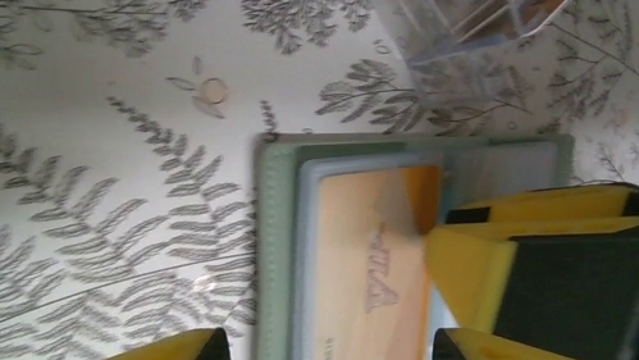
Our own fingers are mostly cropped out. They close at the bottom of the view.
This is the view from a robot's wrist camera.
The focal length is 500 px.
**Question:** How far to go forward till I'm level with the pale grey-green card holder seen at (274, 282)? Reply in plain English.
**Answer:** The along-axis distance from the fingertips to the pale grey-green card holder seen at (274, 282) works out to 5.6 cm.

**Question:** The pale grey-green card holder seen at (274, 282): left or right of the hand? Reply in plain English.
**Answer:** In this image, the pale grey-green card holder seen at (274, 282) sits on the gripper's left.

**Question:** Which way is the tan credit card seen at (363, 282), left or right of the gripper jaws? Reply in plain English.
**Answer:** To line up with the tan credit card seen at (363, 282), the gripper must shift right.

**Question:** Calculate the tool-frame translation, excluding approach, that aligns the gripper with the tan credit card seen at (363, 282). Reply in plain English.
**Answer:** The alignment correction needed for the tan credit card seen at (363, 282) in the gripper frame is 1.2 cm right and 4.0 cm down.

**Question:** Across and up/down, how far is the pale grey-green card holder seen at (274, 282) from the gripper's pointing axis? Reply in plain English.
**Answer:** Aligning the claw with the pale grey-green card holder seen at (274, 282) in the gripper's frame takes 1.7 cm left and 2.9 cm down.

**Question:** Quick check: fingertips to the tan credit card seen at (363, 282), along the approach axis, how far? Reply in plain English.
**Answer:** Measured along the approach axis, the fingertips are short of the tan credit card seen at (363, 282) by 7.0 cm.

